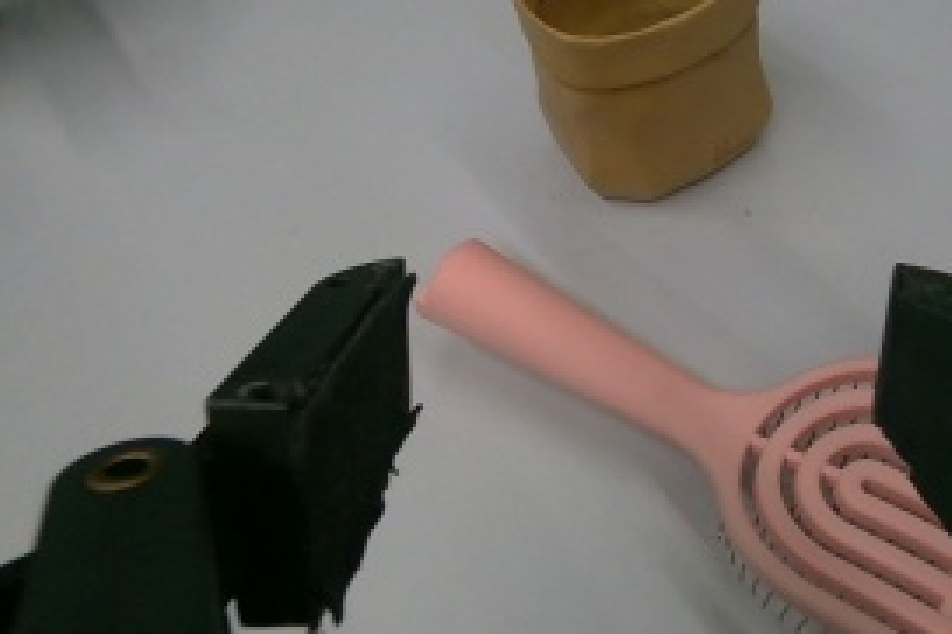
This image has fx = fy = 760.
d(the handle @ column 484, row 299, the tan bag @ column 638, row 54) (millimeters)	86
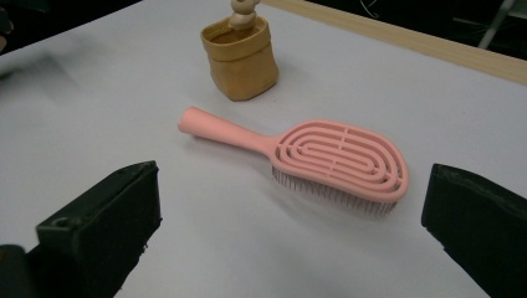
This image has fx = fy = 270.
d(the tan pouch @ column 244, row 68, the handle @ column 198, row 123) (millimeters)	82
